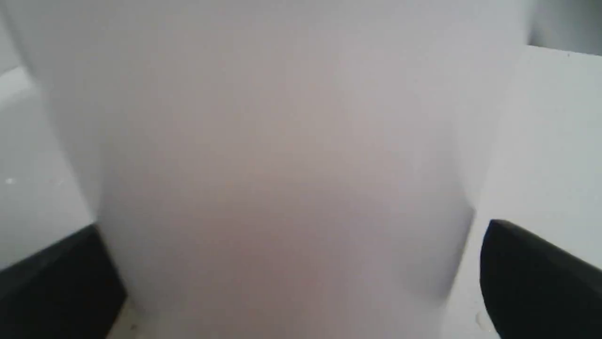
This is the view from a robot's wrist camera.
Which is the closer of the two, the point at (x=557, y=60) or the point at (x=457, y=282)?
point at (x=457, y=282)
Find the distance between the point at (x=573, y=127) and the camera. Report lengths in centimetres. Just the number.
25.6
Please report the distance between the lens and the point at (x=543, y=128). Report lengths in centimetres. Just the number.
25.4
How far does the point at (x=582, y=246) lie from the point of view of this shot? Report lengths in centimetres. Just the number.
17.9
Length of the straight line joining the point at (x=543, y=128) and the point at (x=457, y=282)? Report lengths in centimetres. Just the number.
14.0
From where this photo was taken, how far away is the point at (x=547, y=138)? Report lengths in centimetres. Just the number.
24.6
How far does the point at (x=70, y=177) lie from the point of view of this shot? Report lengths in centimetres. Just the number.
20.3
